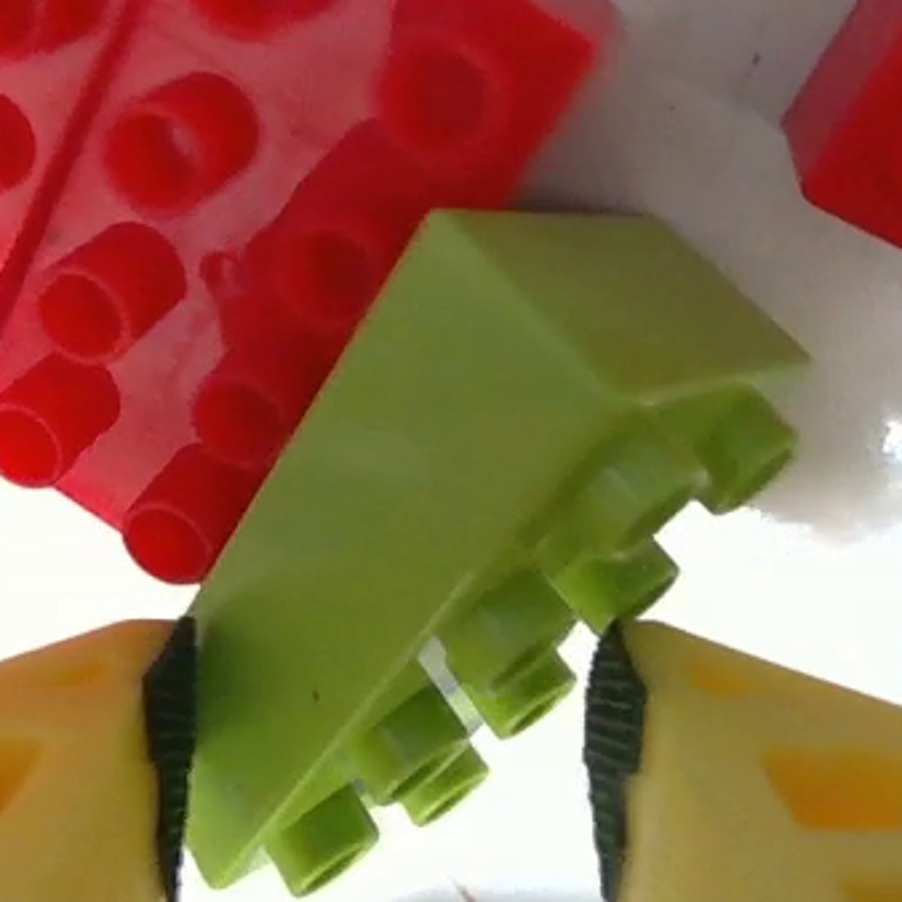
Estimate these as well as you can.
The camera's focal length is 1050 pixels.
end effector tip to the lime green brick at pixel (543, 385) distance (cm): 4
